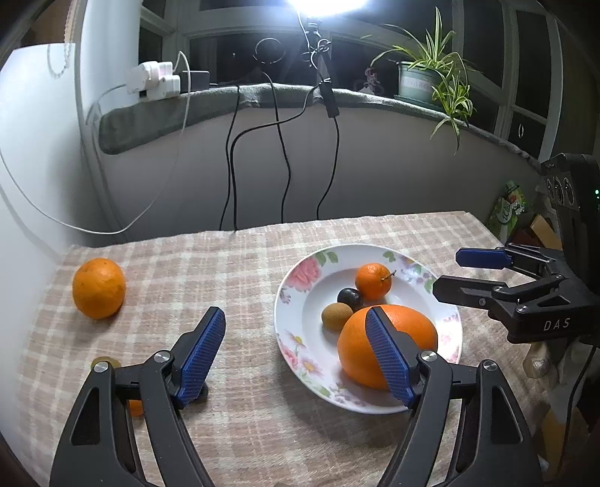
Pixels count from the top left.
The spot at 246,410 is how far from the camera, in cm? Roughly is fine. That's 14 cm.
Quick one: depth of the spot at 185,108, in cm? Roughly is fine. Estimated at 31 cm.
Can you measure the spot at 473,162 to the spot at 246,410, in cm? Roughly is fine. Estimated: 73 cm.
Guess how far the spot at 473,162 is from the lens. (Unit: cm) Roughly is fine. Its depth is about 47 cm.
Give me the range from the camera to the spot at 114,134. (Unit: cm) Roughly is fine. About 29 cm from the camera.
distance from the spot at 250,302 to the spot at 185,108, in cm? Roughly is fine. That's roughly 33 cm.
